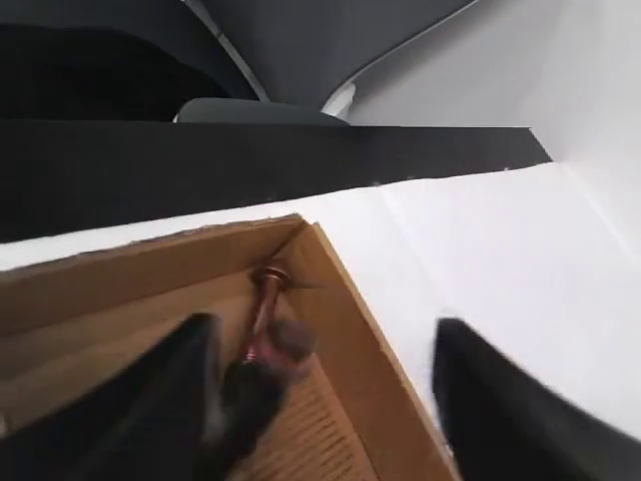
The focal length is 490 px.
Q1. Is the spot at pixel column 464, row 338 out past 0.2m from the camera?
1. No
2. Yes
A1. 1

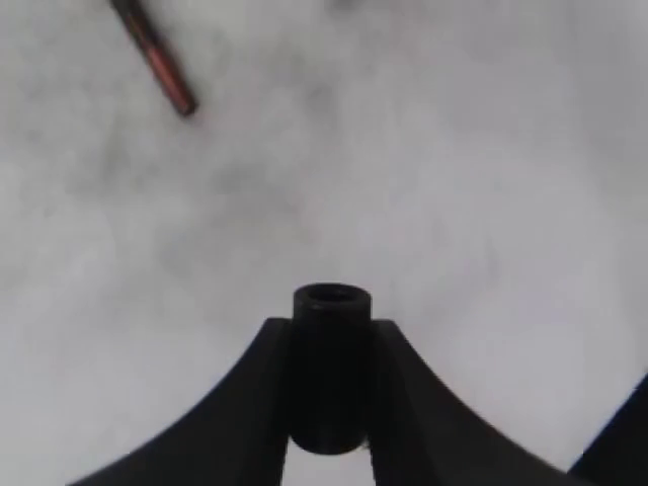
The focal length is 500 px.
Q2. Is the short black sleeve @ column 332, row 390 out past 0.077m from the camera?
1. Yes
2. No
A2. 1

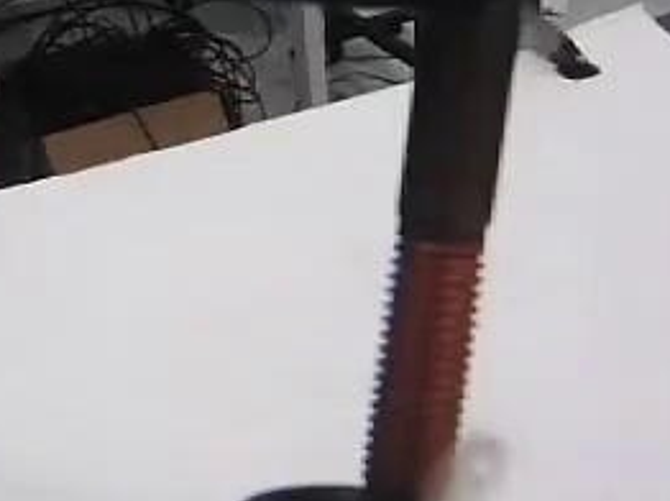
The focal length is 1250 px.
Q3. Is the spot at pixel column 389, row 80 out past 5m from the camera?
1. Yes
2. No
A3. 2

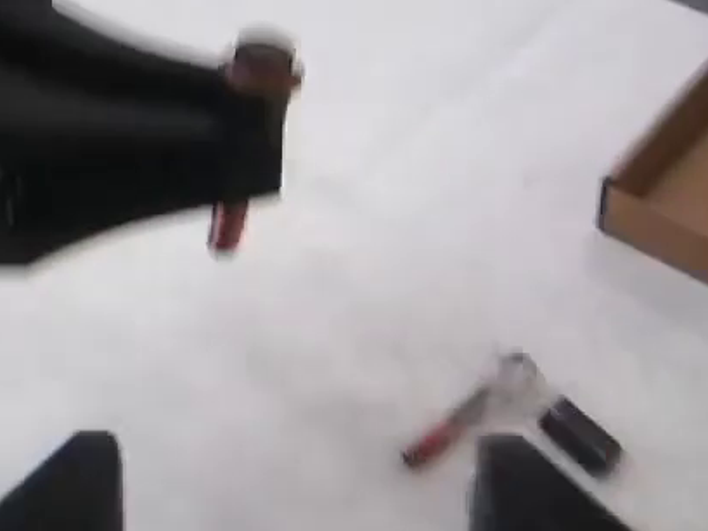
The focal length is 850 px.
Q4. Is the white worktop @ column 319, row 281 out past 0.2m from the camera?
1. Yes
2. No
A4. 1

